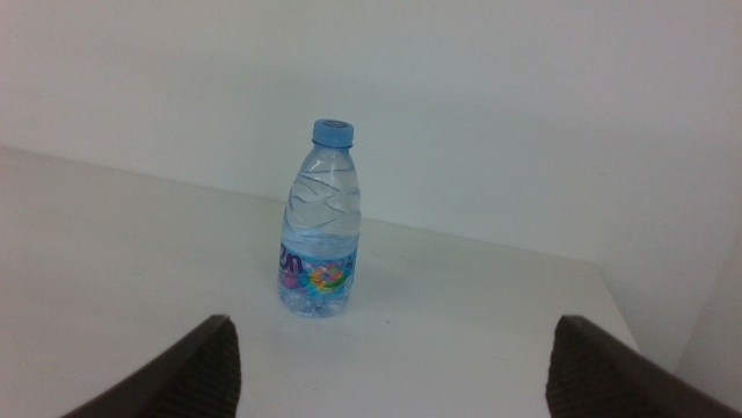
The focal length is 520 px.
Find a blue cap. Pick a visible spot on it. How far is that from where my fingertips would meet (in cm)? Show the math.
Where the fingertips would meet: at (399, 349), depth: about 11.9 cm
Blue cap: at (333, 131), depth: about 40.7 cm
Ahead = object depth - fingertip depth = 40.7 - 11.9 = 28.8 cm
Right of the fingertips: about -3.6 cm
Down from the fingertips: about -9.2 cm
Total distance = sqrt(ahead^2 + right^2 + down^2) = sqrt(28.8^2 + (-3.6)^2 + (-9.2)^2) = 30.4 cm
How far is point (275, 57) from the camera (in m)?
0.624
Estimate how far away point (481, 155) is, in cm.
63.8
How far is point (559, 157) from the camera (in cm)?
62.7
